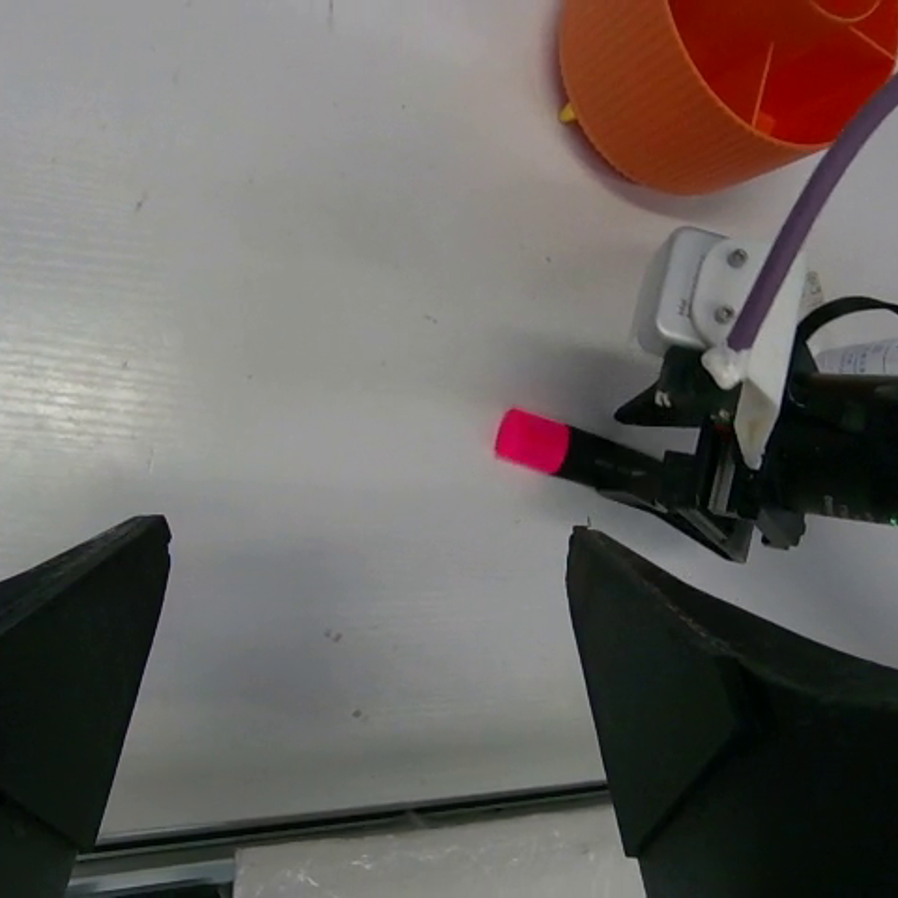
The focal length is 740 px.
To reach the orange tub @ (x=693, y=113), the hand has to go right.
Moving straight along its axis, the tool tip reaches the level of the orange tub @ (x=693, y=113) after 24.1 cm.
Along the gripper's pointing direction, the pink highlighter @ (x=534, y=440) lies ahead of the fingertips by 15.8 cm.
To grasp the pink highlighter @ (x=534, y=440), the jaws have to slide right.
